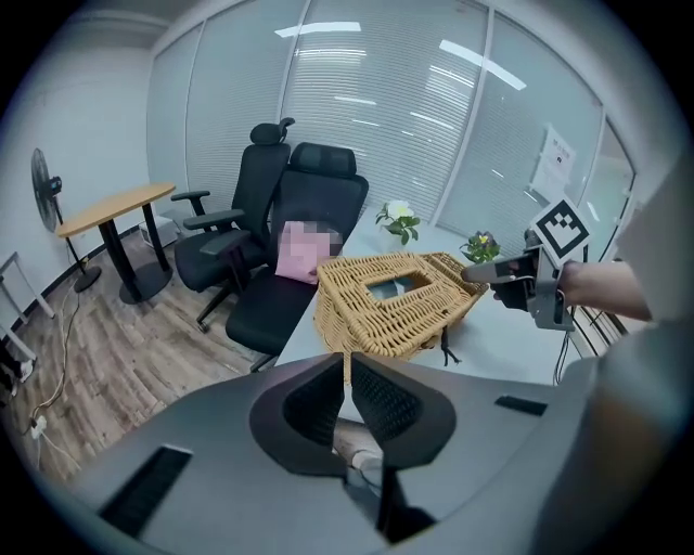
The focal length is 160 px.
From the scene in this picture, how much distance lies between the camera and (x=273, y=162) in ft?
2.226

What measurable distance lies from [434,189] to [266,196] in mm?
918

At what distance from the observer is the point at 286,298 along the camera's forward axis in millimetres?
644

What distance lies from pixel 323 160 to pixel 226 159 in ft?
2.802

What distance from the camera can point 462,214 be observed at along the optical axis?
841 millimetres

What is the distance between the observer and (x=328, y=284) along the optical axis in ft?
0.562

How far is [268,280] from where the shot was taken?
27.85 inches

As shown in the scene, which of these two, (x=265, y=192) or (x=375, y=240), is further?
(x=265, y=192)

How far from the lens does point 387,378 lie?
72 millimetres

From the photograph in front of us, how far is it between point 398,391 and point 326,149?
1020mm

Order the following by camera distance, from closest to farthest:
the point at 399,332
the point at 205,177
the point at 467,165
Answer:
the point at 399,332, the point at 467,165, the point at 205,177

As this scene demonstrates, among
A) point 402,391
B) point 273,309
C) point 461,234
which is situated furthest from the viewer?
point 461,234

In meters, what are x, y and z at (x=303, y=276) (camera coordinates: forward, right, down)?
(0.743, -0.198, 0.006)

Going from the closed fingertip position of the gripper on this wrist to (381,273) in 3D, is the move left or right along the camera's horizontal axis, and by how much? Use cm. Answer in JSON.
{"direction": "right", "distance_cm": 3.7}

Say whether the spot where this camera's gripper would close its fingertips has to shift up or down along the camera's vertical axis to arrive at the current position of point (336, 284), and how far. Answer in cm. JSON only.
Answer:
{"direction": "up", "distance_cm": 4.4}

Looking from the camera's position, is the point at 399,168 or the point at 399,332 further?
the point at 399,168

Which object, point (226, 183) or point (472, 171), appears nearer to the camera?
point (472, 171)

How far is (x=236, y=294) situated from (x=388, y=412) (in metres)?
1.245

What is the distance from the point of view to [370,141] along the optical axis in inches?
29.42

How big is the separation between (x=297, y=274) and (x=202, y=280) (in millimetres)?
444

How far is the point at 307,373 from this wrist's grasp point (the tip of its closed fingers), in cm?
4.3

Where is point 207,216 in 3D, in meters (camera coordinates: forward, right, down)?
(0.480, -0.510, -0.220)

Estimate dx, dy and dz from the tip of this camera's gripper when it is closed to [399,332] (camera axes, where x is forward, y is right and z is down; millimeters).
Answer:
(29, 40, -3)

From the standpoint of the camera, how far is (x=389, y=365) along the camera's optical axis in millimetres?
86

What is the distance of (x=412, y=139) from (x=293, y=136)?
692 millimetres

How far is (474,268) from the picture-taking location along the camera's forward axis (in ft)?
0.696

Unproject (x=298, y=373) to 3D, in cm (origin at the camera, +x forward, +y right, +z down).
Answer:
(7.6, -2.5, 5.1)
